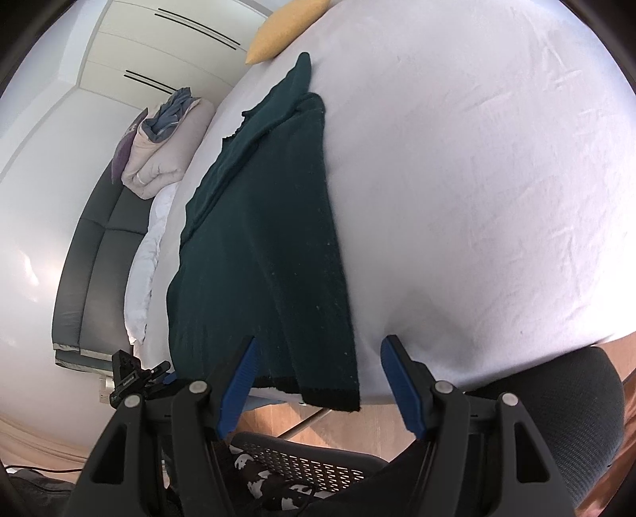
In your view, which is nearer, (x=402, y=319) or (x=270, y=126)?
(x=402, y=319)

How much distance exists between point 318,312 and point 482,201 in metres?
0.113

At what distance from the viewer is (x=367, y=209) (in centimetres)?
14.7

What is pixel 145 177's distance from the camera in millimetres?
1195

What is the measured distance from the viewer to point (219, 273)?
0.303m

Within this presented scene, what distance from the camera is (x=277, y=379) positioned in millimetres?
173

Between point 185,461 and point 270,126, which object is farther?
point 270,126

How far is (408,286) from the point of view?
0.386 ft

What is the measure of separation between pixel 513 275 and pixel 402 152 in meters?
0.100

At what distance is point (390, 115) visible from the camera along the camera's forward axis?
0.151 m

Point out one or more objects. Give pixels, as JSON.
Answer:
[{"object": "yellow cushion", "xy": [286, 28]}]

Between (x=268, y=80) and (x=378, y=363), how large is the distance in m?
0.725

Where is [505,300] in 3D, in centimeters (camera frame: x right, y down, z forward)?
(7.8, 1.2, 8.1)

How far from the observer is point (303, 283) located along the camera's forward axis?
16.8cm

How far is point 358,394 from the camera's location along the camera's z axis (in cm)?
11.6

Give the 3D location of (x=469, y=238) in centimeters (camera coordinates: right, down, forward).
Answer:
(6.9, -1.6, 9.8)

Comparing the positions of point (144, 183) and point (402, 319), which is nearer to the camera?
point (402, 319)

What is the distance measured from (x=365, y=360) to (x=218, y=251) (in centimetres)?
27.5
